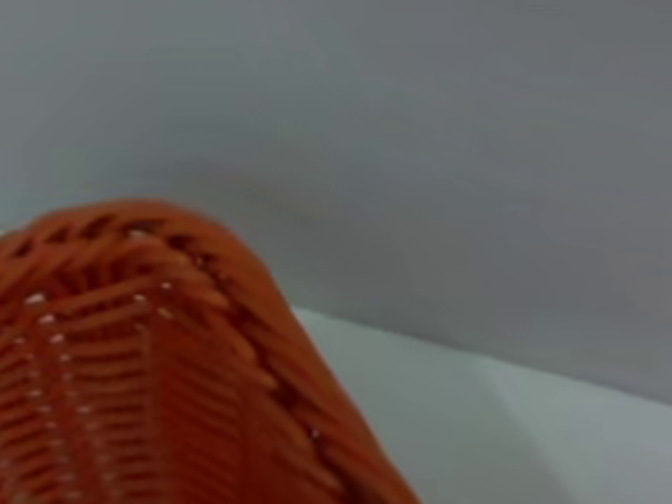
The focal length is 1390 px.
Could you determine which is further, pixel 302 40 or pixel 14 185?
pixel 14 185

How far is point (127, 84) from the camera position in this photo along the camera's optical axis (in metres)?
0.299

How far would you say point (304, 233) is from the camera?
0.323 metres

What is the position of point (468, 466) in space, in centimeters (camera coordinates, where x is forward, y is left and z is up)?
(32.6, -3.1, -5.0)

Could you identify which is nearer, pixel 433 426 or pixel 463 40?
pixel 463 40

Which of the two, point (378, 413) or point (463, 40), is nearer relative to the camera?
point (463, 40)

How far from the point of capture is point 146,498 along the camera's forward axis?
12.39 inches

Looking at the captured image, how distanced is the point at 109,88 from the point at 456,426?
0.114 meters

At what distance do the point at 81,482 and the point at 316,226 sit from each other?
0.258ft

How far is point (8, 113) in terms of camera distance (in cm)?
33.3

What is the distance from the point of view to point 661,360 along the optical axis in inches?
12.09

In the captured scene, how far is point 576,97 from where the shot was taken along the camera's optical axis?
24.2 cm

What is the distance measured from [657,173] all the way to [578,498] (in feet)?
0.309

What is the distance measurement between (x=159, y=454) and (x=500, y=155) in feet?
0.336

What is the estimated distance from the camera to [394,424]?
337 mm

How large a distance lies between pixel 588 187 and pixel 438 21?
0.152ft

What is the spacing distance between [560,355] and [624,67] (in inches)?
4.24

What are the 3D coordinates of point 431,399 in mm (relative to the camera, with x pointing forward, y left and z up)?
(339, -23, -36)

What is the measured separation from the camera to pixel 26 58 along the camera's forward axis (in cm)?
30.8

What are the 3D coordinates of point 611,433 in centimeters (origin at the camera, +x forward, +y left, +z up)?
(32.3, -6.3, -4.2)

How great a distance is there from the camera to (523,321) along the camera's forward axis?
317mm
